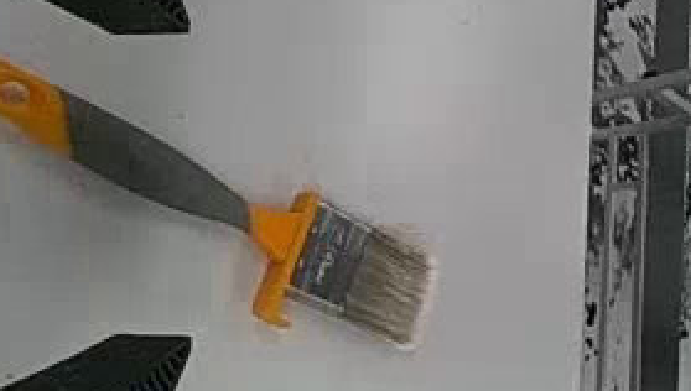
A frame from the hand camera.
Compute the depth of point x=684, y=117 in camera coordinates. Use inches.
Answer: Somewhere near 55.6 in.
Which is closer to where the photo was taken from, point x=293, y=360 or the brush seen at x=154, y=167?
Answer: Closer: the brush seen at x=154, y=167
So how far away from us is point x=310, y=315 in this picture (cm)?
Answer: Point x=310, y=315 sits about 27.4 cm away.
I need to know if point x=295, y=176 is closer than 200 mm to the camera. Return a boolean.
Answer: False
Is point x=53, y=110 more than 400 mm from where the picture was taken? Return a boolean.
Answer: False
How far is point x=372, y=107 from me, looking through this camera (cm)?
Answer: It's 30.5 cm away.
